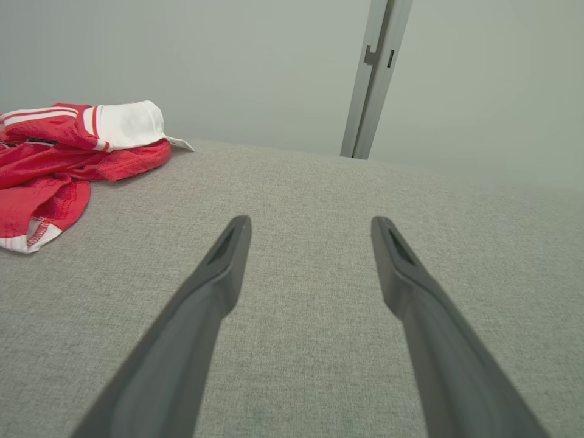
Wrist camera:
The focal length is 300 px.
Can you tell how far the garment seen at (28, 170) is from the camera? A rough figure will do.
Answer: Roughly 28 cm.
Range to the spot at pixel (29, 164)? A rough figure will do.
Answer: 28 cm from the camera.
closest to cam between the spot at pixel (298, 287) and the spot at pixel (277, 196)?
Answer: That would be the spot at pixel (298, 287).
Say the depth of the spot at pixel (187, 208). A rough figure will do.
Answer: Estimated at 29 cm.
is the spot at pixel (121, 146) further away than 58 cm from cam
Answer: No.
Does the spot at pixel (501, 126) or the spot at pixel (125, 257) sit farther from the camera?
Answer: The spot at pixel (501, 126) is more distant.
